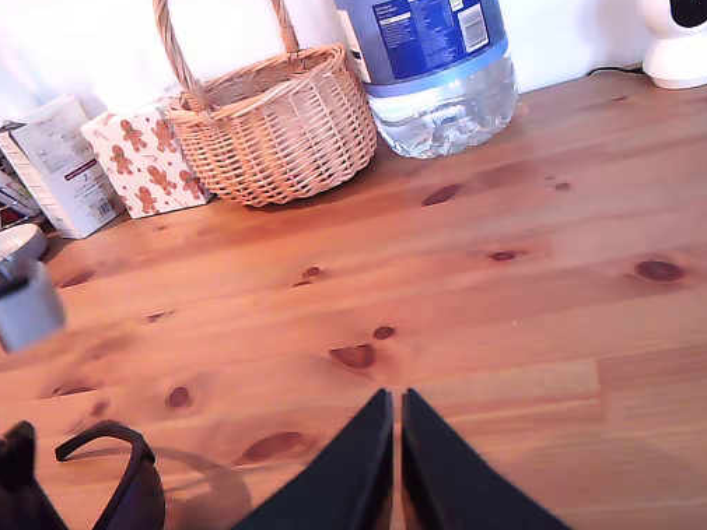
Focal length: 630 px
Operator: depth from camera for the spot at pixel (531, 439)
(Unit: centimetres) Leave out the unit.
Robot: 30.8
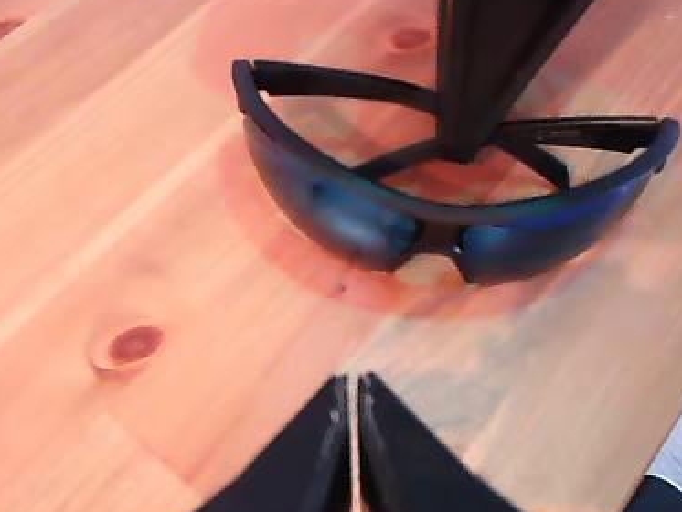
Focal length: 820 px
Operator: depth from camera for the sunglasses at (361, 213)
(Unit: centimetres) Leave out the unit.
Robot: 23.4
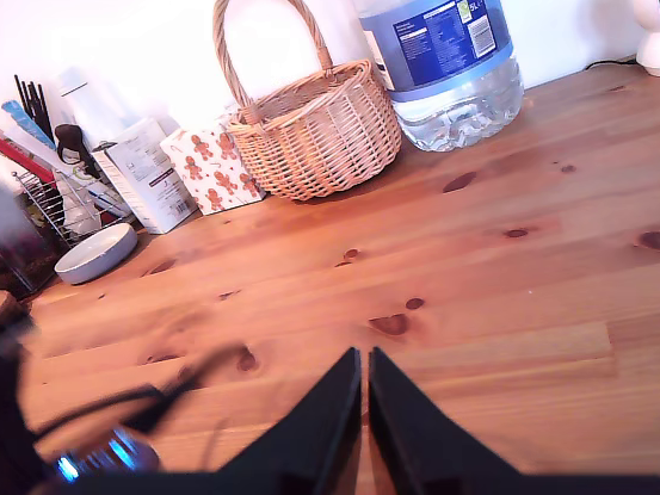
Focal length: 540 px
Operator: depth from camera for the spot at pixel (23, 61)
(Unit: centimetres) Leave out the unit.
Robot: 88.1
